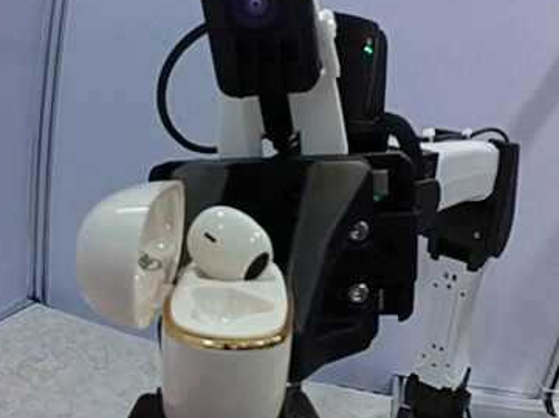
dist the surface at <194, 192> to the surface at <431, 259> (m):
0.452
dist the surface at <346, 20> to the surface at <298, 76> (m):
0.094
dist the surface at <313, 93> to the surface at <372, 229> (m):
0.053
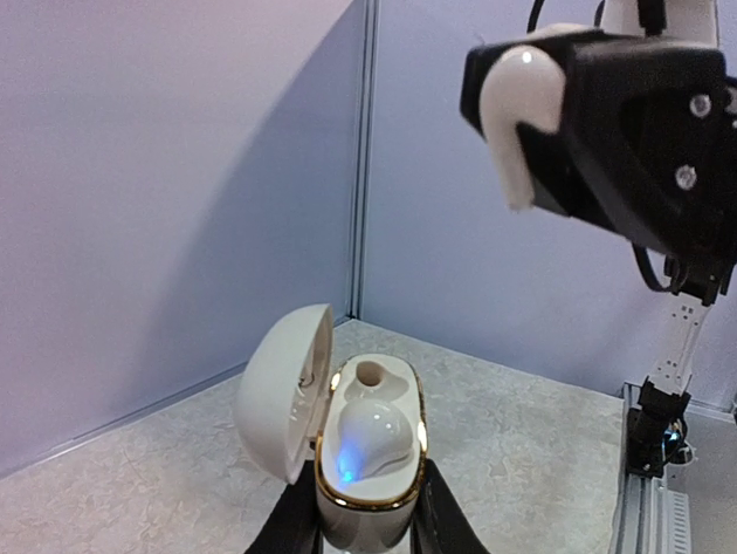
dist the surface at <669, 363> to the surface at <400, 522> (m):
0.592
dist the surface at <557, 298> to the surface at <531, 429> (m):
0.311
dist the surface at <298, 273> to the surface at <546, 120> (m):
0.865
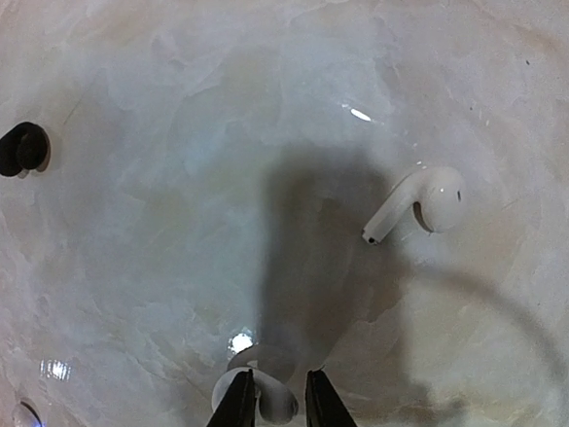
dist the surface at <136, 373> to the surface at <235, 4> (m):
0.139
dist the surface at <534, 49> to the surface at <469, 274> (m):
0.079
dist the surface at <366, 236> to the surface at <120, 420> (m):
0.132
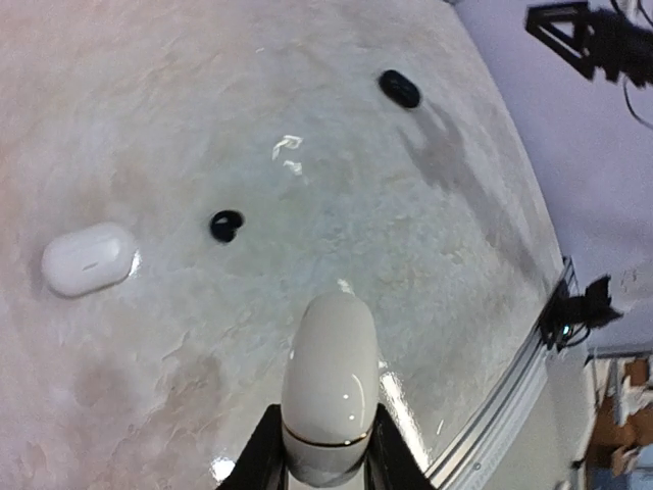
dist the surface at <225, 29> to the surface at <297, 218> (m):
0.214
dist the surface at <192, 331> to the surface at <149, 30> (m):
0.272
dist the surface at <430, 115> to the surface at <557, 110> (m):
0.440
